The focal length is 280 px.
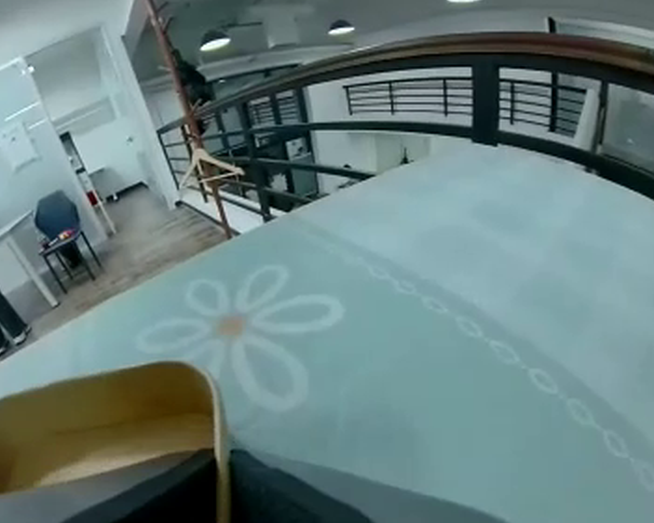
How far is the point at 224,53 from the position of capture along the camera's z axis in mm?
4778

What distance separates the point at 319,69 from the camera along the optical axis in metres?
0.964

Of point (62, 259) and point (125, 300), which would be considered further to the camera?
point (62, 259)

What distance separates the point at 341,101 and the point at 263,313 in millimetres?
8395

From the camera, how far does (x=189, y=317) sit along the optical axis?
0.701ft

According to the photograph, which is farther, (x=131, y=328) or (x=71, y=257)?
(x=71, y=257)

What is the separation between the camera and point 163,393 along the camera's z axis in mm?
117

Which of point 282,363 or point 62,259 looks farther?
point 62,259

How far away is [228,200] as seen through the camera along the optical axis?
2.522m

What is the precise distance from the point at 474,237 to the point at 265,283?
0.209 m

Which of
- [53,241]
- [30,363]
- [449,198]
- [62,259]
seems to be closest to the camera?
[30,363]

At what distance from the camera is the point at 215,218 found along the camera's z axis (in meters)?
2.407

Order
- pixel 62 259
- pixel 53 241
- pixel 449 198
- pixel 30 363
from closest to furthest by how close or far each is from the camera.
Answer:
pixel 30 363 < pixel 449 198 < pixel 53 241 < pixel 62 259

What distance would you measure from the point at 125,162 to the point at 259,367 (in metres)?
6.006

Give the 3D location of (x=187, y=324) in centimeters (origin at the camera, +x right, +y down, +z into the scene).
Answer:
(-11.2, 5.0, 20.5)

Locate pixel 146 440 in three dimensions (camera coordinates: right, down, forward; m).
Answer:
(-0.092, 0.097, 0.111)

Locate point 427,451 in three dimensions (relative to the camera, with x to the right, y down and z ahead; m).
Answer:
(0.055, 0.087, 0.123)

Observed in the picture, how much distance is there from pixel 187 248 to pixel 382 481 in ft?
7.497

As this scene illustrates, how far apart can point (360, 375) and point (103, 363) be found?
198mm

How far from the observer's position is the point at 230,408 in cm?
14.2

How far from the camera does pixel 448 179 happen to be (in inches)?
17.26

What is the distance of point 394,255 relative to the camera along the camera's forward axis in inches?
10.60

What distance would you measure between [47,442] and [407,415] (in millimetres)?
216
